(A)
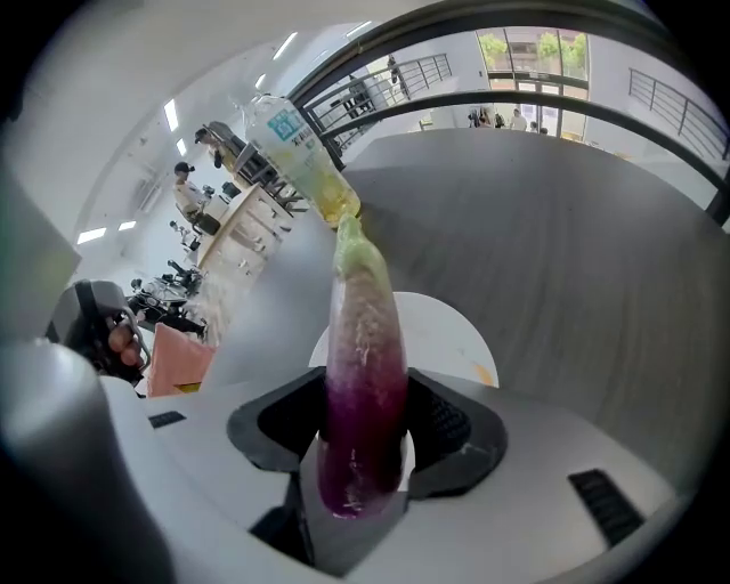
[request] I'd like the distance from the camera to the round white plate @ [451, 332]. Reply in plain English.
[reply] 4.6 in from the camera.
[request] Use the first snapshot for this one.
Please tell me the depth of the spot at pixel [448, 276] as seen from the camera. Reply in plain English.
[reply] 5.7 in from the camera.
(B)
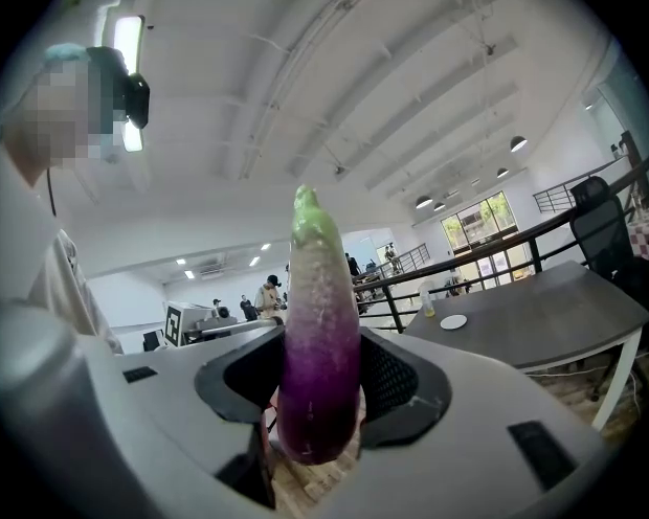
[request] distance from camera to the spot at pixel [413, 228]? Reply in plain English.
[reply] That's 267.2 in.
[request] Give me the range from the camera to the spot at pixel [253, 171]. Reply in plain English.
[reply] Maybe 101.6 in.
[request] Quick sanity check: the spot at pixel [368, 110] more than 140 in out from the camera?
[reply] No.
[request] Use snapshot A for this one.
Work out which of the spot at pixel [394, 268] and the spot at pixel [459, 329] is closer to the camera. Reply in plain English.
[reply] The spot at pixel [459, 329], it seems.
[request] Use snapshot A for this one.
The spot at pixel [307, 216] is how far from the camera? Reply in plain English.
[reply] Approximately 12.8 in.
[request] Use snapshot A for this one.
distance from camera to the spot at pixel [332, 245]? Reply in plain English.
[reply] 9.5 in.
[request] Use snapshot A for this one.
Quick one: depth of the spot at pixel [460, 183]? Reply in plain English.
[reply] Close to 7.3 in.
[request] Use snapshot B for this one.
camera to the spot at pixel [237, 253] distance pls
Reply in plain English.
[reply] Its depth is about 232.0 in.
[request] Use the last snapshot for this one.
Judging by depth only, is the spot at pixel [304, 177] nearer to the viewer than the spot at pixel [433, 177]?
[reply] Yes.
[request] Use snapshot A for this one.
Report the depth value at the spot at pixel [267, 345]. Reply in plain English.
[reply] Maybe 8.5 in.
